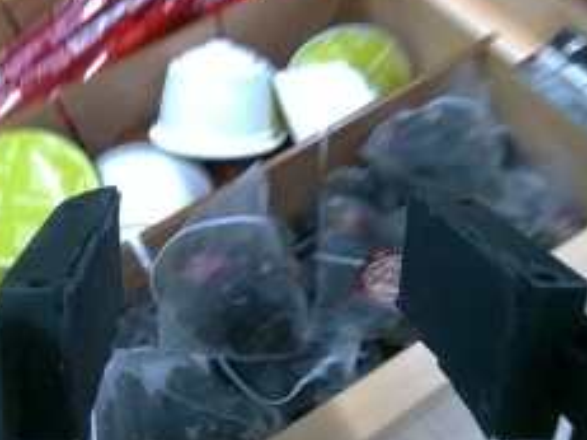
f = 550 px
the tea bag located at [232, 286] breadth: 38 mm
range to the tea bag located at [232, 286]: 153 mm
